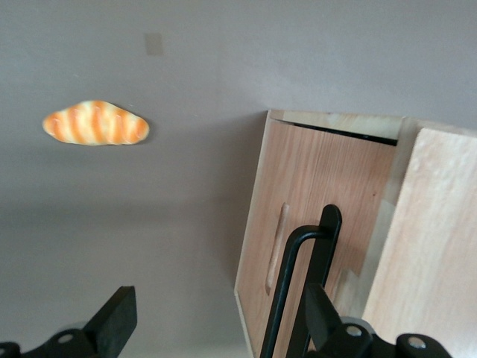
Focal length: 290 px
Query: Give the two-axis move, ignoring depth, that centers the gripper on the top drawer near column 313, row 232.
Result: The lateral and vertical move bringing the gripper in line with the top drawer near column 313, row 232 is 0.072 m right and 0.000 m up.
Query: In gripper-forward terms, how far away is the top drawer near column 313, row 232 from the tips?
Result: Looking down the gripper's axis, the fingertips are behind the top drawer near column 313, row 232 by 0.073 m.
